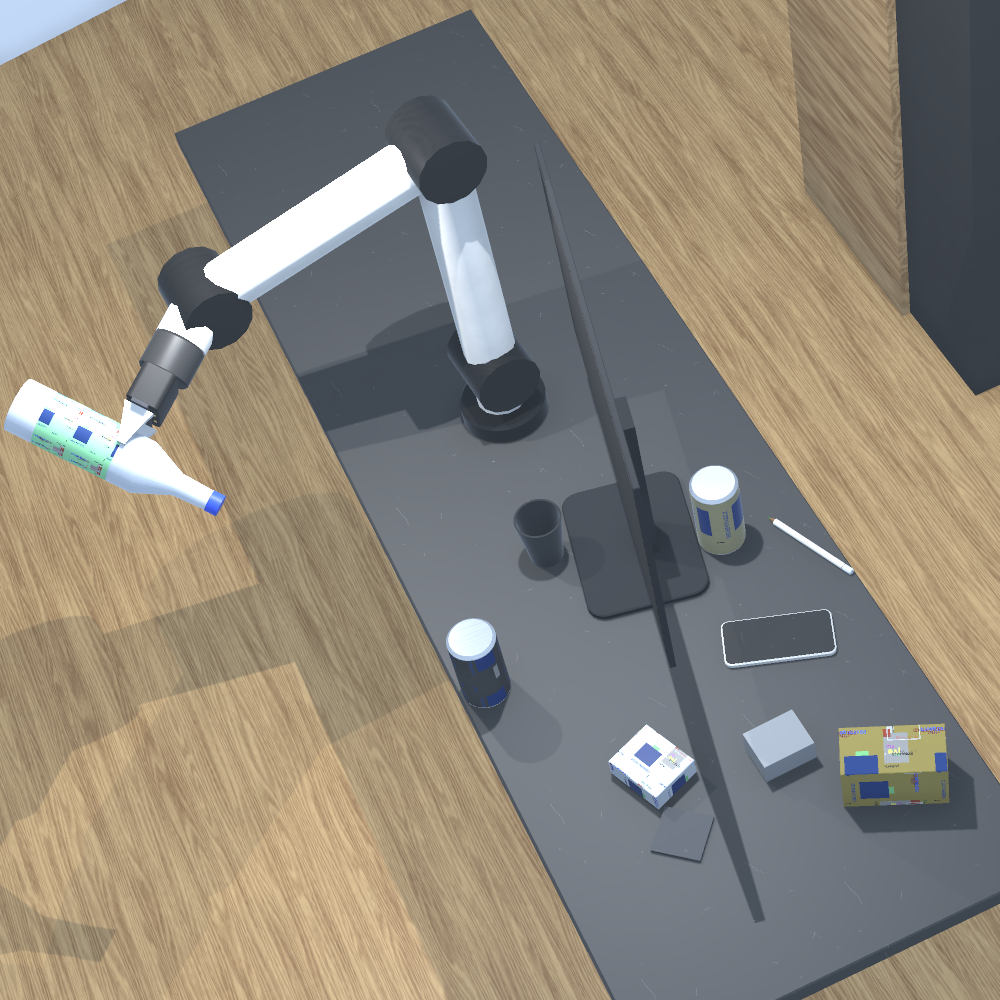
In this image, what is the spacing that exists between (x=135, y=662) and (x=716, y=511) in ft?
4.627

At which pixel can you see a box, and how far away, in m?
(894,765), 2.785 m

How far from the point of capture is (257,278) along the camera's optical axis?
3.026m

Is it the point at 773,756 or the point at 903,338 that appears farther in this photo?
the point at 903,338

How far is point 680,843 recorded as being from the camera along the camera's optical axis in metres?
2.855

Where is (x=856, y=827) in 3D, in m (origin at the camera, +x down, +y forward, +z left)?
(0.406, 2.831, -0.442)

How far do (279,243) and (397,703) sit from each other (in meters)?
1.145

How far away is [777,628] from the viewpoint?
3.021m

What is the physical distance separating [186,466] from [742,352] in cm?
106.7

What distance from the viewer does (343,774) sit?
3.838 metres

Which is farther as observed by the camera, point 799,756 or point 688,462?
point 688,462

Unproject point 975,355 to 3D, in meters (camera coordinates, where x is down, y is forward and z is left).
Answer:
(-0.253, 4.008, -0.834)

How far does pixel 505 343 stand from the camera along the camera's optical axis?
125.77 inches

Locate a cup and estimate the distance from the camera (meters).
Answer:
[540,531], 3.168 meters

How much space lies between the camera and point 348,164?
372.6 centimetres

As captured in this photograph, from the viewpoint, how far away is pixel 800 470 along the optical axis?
406.3cm

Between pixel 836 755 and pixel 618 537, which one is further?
pixel 618 537

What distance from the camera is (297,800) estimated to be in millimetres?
3823

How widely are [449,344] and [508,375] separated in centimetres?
11.0
